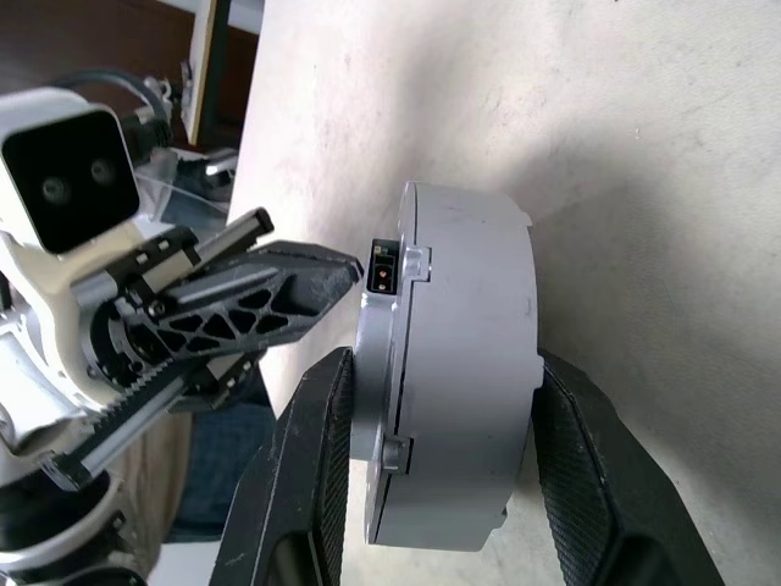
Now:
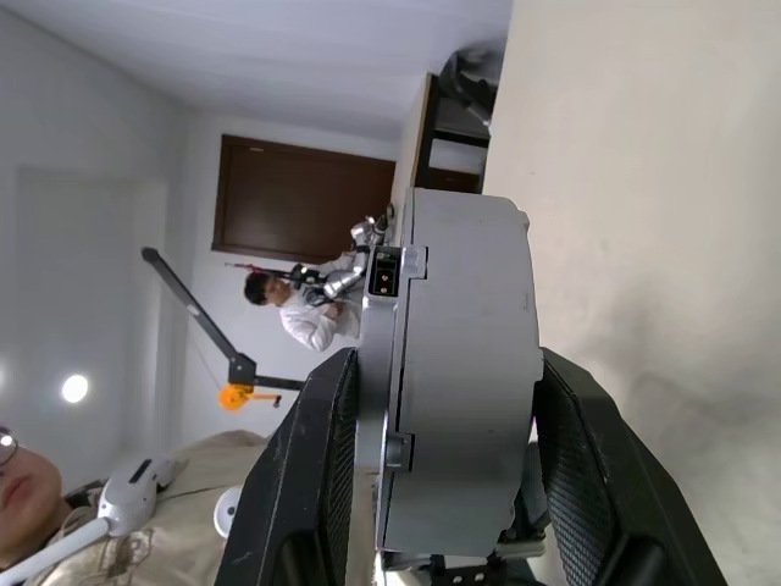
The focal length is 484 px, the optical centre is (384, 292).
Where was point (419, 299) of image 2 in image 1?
moved
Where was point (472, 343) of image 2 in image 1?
moved
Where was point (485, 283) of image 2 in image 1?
moved
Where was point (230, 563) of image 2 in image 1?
on the gripper
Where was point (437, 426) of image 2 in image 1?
moved
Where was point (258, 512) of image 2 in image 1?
on the gripper
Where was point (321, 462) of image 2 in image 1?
on the gripper
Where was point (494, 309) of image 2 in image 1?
moved
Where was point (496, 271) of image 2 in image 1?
moved
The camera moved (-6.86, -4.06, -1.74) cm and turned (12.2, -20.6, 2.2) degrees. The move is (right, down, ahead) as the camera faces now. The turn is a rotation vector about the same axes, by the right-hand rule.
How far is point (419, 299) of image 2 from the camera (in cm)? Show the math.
In image 1: it moved, so can't triangulate
Depth ≈ 9.0 cm
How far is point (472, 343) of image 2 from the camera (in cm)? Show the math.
In image 1: it moved, so can't triangulate
Depth ≈ 8.7 cm
